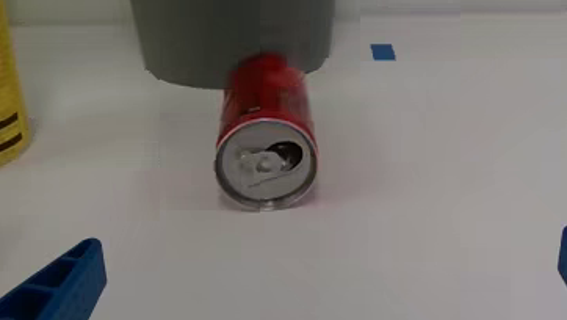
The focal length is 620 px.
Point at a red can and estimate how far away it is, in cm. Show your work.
Pixel: (265, 141)
Endpoints: (220, 132), (312, 132)
Apparent size = 312 − 220 = 92 px
Actual size ≈ 4.6 cm
Distance = focal length × actual size / apparent size = 620 × 4.6 / 92 = 31.0 cm
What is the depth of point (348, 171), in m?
0.357
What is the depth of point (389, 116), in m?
0.422
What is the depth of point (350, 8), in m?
0.633
